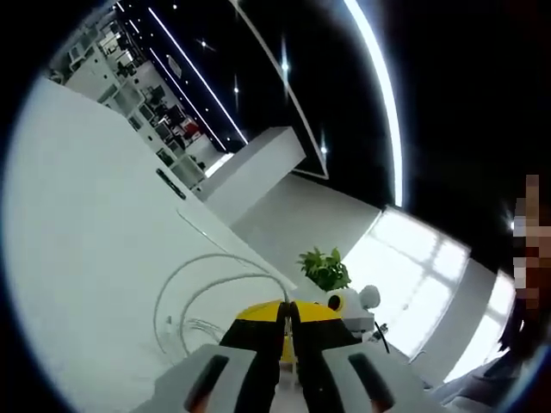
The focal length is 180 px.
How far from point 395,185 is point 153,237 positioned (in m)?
2.37

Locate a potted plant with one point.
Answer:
(325, 268)

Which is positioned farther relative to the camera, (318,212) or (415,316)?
(318,212)

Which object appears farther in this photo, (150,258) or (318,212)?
(318,212)

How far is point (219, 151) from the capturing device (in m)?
4.85

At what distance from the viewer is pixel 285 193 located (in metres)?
3.65

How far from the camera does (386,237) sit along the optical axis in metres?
2.28

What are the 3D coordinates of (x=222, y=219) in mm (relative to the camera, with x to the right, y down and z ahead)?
(-969, 44, 2746)

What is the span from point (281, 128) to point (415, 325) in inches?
137.40

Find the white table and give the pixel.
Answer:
(86, 258)

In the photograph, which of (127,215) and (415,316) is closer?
(127,215)

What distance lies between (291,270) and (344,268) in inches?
64.41

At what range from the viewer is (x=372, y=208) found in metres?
2.60

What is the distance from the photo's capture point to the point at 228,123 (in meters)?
4.59

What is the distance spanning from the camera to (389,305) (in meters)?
1.73

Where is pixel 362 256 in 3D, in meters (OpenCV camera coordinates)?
(1.074, 0.543, 2.276)

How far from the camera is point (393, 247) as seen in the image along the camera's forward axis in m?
2.15

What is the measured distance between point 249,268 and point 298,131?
9.755 feet

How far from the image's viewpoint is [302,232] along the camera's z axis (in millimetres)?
2868
